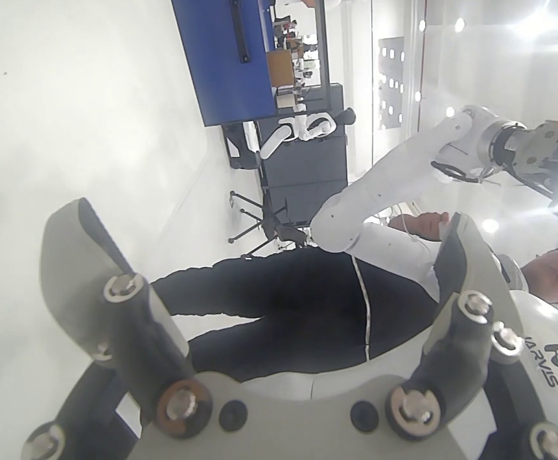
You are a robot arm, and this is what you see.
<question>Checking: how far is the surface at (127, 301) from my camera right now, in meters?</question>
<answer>0.080 meters.</answer>
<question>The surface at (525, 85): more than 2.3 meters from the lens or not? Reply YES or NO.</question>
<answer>YES.</answer>
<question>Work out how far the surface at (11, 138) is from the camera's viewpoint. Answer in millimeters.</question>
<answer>223 millimeters.</answer>
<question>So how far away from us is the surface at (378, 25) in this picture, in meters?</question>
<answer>6.198 meters.</answer>
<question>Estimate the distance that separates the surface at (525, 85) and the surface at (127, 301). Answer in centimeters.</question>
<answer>633.8 centimeters.</answer>
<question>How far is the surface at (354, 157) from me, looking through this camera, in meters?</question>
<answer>7.414 meters.</answer>
